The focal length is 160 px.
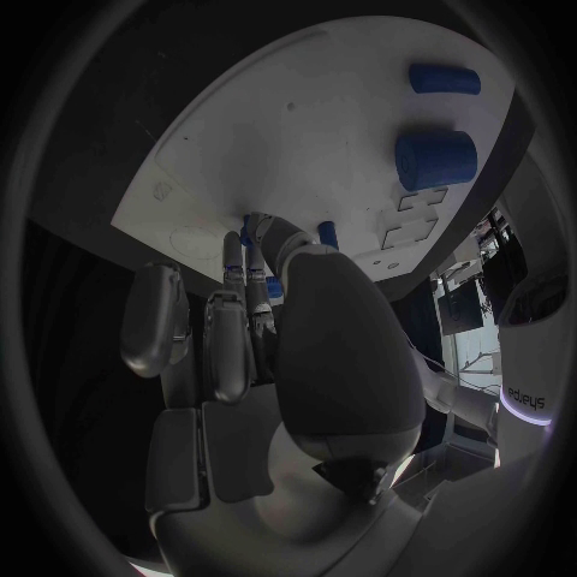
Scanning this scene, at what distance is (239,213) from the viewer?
121 millimetres

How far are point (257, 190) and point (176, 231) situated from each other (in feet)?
0.329

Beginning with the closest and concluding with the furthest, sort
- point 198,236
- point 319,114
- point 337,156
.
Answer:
point 319,114
point 337,156
point 198,236

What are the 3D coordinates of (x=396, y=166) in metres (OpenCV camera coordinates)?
(0.084, -0.074, 0.092)

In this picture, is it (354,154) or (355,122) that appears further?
(354,154)

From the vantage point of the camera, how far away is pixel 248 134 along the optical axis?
0.069 m

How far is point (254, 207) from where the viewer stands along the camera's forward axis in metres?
0.117

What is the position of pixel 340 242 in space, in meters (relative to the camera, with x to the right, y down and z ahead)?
(0.073, -0.048, 0.198)

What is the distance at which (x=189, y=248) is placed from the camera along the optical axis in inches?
6.68

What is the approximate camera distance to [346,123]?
0.242 ft

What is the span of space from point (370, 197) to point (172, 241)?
209mm

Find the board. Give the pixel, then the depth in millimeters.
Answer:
(313,132), 73 millimeters

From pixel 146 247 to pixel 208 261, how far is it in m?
0.084

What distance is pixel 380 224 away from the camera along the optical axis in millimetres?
157

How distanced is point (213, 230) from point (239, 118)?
105mm

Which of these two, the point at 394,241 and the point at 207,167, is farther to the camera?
the point at 394,241

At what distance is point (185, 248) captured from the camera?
16.9 cm

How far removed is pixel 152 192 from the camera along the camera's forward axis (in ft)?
0.316
